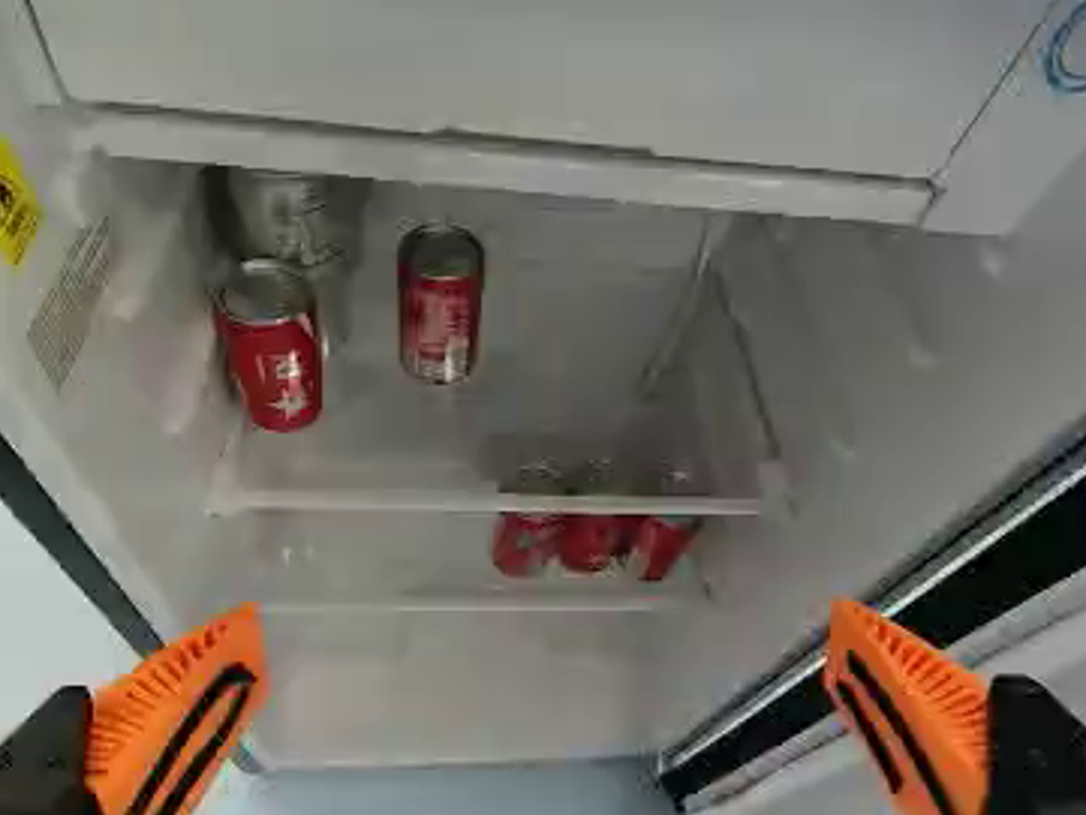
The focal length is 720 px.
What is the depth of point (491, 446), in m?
0.716
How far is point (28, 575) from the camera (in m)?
0.791
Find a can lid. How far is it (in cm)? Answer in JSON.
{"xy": [260, 290], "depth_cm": 42.3}
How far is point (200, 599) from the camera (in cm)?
44.4
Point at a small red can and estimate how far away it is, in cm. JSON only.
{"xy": [527, 536], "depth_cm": 57.9}
